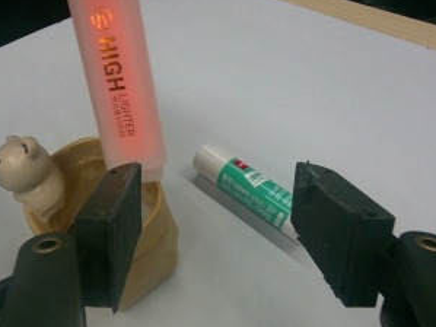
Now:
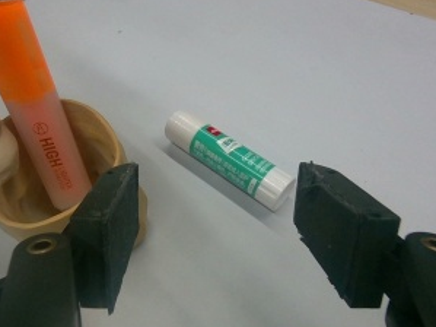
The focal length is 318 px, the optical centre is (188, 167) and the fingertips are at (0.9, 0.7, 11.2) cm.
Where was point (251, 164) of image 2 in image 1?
[278, 198]
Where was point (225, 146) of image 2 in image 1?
[252, 180]
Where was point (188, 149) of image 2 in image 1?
[216, 181]
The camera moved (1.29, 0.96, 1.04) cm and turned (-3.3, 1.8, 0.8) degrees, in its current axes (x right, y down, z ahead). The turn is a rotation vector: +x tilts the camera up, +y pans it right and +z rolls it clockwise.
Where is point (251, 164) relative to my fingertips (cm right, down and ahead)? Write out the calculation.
Match in image 1: (278, 198)
Lens distortion: small
Without the rotation = (278, 198) rotated by (3.3, -1.8, -0.8) degrees = (267, 178)
Parallax in x = 267 - 251 = 16 px
Pixels from centre = 267 - 188 = 79 px
Depth = (focal length * move right - pixels from centre * move ahead) / parallax = (318 * 1.29 - 79 * 1.04) / 16 = (410.22 - 82.16) / 16 = 328.06 / 16 = 20.5 cm
Right of the camera = (x - centre x) * depth / focal length = (251 - 188) * 20.5 / 318 = 4.1 cm
Down from the camera = (y - centre y) * depth / focal length = (164 - 167) * 20.5 / 318 = -0.2 cm
From the fingertips = (right, down, depth) - fingertips = (4.1, -0.2, 20.5) - (0.9, 0.7, 11.2) = (3.2, -0.9, 9.3) cm
Would the fingertips close on that exact spot? no
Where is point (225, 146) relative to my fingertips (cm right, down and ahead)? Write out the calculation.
Match in image 1: (252, 180)
Lens distortion: small
Without the rotation = (252, 180) rotated by (3.3, -1.8, -0.8) degrees = (242, 161)
Parallax in x = 242 - 225 = 17 px
Pixels from centre = 242 - 188 = 54 px
Depth = (focal length * move right - pixels from centre * move ahead) / parallax = (318 * 1.29 - 54 * 1.04) / 17 = (410.22 - 56.16) / 17 = 354.06 / 17 = 20.8 cm
Right of the camera = (x - centre x) * depth / focal length = (225 - 188) * 20.8 / 318 = 2.4 cm
Down from the camera = (y - centre y) * depth / focal length = (146 - 167) * 20.8 / 318 = -1.4 cm
From the fingertips = (right, down, depth) - fingertips = (2.4, -1.4, 20.8) - (0.9, 0.7, 11.2) = (1.5, -2.1, 9.6) cm
Would the fingertips close on that exact spot? no
